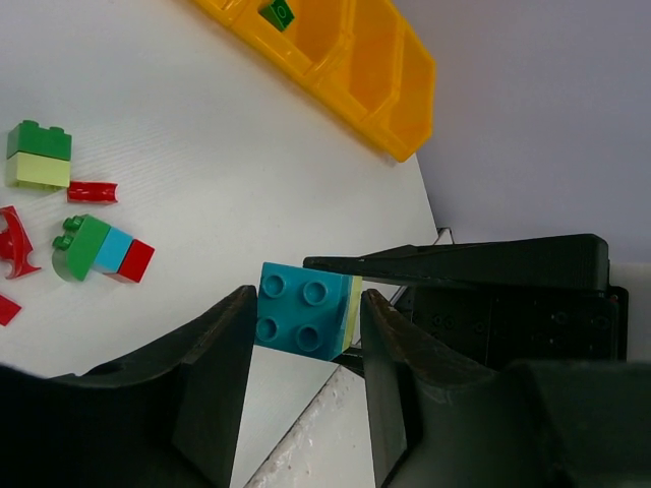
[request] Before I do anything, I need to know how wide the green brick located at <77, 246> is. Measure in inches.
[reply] 1.1 inches.
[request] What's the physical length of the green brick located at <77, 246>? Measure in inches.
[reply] 2.0 inches.
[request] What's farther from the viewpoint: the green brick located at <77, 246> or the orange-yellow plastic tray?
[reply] The orange-yellow plastic tray.
